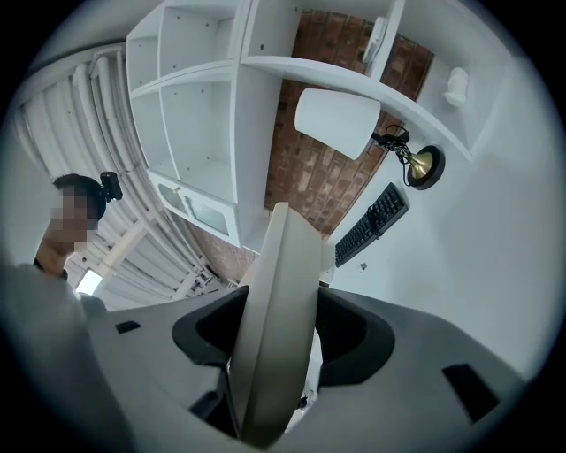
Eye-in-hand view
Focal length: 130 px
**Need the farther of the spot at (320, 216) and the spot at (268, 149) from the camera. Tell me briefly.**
The farther one is the spot at (320, 216).

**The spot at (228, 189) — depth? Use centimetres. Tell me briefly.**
Maybe 51.8 centimeters.

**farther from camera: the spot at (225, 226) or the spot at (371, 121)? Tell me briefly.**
The spot at (225, 226) is further.

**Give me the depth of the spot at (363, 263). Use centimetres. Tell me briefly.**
It's about 43.8 centimeters away.

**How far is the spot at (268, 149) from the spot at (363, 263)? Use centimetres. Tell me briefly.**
58.2 centimeters or so.

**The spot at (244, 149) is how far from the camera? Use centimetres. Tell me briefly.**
The camera is 36.2 centimeters from the spot at (244, 149).

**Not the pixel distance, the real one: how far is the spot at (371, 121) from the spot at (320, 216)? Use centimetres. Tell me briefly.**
I'd say 60.0 centimeters.

